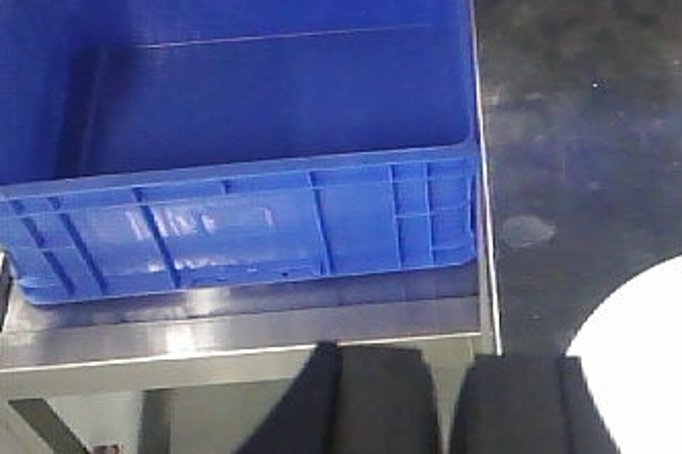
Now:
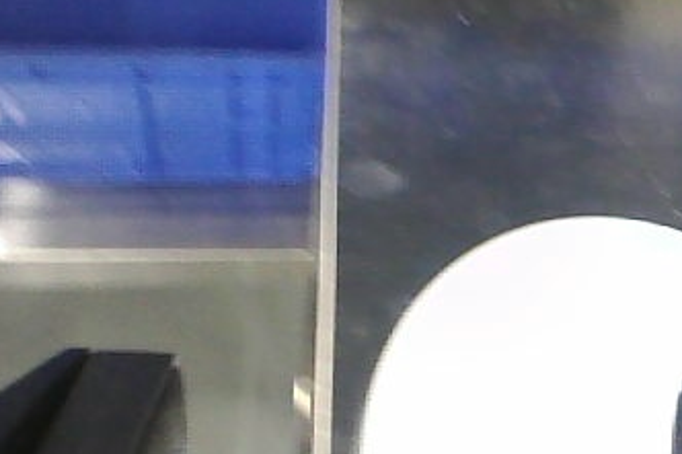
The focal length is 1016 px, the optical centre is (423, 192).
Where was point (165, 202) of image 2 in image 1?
[342, 293]
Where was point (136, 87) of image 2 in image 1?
[312, 190]
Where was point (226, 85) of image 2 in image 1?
[391, 179]
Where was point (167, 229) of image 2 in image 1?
[346, 318]
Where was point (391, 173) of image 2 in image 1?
[541, 224]
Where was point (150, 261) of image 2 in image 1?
hidden
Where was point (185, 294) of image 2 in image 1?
hidden
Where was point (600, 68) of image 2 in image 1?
out of view
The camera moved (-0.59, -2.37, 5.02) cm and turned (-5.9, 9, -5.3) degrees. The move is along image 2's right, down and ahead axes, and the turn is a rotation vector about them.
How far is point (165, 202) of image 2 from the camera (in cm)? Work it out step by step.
Match in image 1: (342, 293)
Lens distortion: small
With the camera's turn undone = (342, 293) rotated by (5.9, -9, 5.3) degrees = (174, 174)
Parallax in y = 174 - 202 = -28 px
Pixels from centre = 174 - 192 = -18 px
Depth = (focal length · move down - pixels from centre · move ahead) / parallax = (1016 · (-2.37) - (-18) · 5.02) / (-28) = (-2407.92 - (-90.36)) / (-28) = -2317.56 / (-28) = 82.8 cm
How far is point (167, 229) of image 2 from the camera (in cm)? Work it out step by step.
Match in image 1: (346, 318)
Lens distortion: small
With the camera's turn undone = (346, 318) rotated by (5.9, -9, 5.3) degrees = (177, 199)
Parallax in y = 199 - 229 = -30 px
Pixels from centre = 199 - 192 = 7 px
Depth = (focal length · move down - pixels from centre · move ahead) / parallax = (1016 · (-2.37) - 7 · 5.02) / (-30) = (-2407.92 - 35.14) / (-30) = -2443.06 / (-30) = 81.4 cm
